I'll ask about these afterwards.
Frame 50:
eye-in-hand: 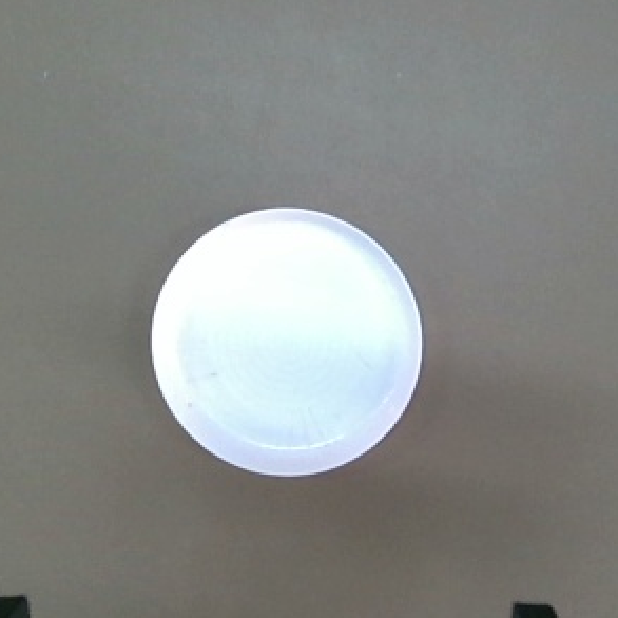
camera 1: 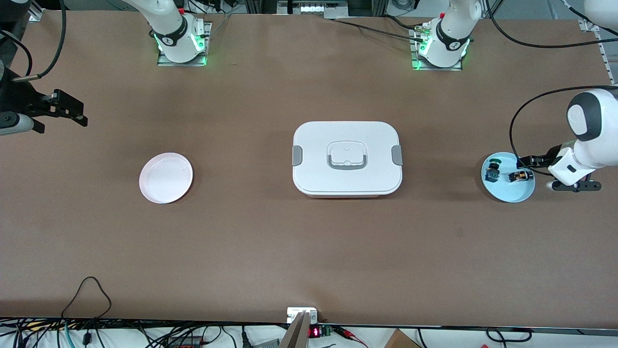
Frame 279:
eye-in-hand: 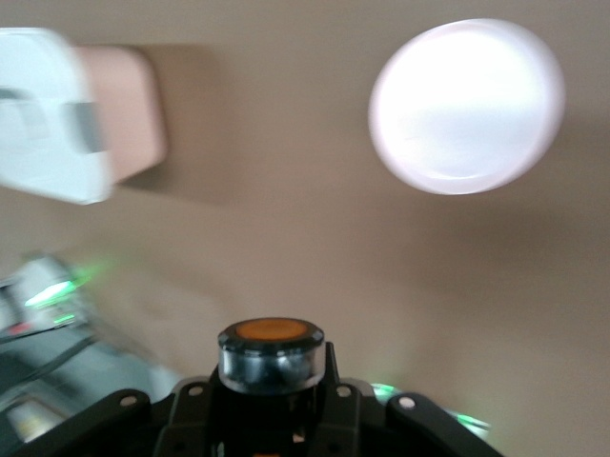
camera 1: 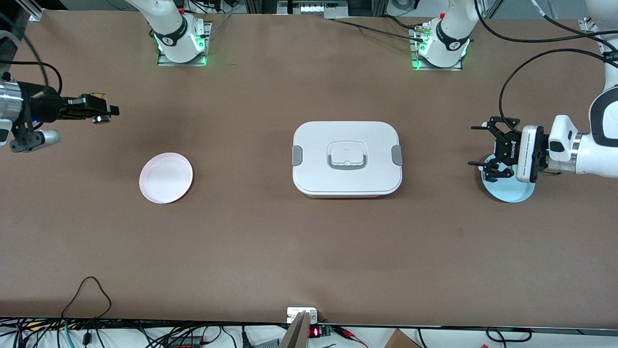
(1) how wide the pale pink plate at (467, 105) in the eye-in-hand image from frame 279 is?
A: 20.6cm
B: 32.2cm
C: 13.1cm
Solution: A: 20.6cm
